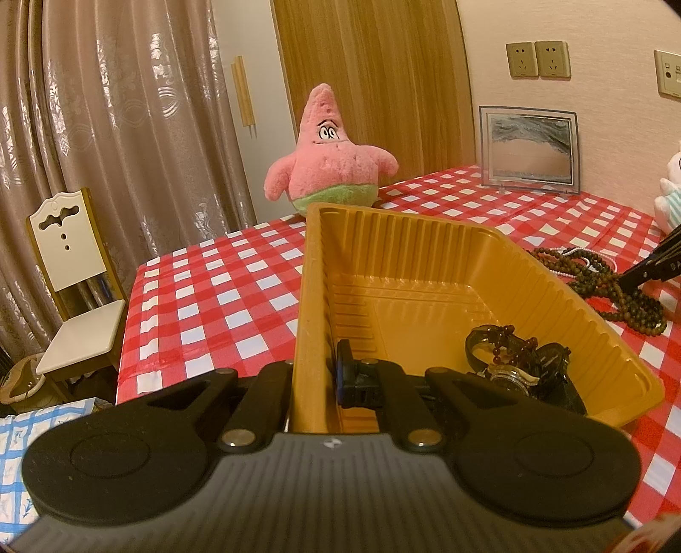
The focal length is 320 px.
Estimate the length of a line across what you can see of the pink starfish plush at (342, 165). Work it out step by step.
True span ≈ 16.4 cm
Edge pixels: (297, 141), (377, 184)
Span in pixels = sqrt((377 - 297)^2 + (184 - 141)^2) = 91 px
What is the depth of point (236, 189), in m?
1.366
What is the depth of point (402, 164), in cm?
71.0
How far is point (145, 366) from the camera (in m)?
0.278
